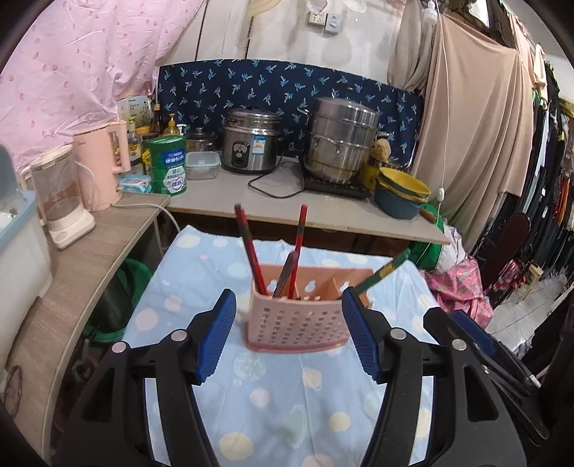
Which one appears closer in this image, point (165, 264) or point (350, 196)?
point (165, 264)

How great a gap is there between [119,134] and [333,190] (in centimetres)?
75.7

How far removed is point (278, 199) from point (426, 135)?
863 millimetres

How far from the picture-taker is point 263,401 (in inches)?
9.91

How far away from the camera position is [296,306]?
25.7cm

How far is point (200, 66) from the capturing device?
0.811 m

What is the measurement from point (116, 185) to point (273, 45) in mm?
1010

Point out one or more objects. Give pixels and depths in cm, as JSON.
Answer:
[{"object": "blue dotted cloth", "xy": [280, 402], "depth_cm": 25.4}, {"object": "rice cooker", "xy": [251, 146], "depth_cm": 80.3}, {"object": "counter", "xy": [323, 212], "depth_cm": 71.8}, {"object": "pink kettle", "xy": [102, 169], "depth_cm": 43.3}, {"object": "pink perforated utensil holder", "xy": [300, 322], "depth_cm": 27.9}]

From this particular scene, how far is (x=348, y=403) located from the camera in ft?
0.851

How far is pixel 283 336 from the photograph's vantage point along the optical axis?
0.989 feet

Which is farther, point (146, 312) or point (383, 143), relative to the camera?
point (383, 143)

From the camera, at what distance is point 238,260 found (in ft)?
1.612

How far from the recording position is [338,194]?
0.863m

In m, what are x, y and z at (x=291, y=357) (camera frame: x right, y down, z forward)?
(0.006, 0.205, 0.322)

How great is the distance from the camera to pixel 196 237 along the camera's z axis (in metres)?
0.526

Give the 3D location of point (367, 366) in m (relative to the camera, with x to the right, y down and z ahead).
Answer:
(0.031, 0.052, 0.071)

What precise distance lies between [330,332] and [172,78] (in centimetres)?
127.9

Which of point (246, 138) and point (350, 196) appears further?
point (350, 196)
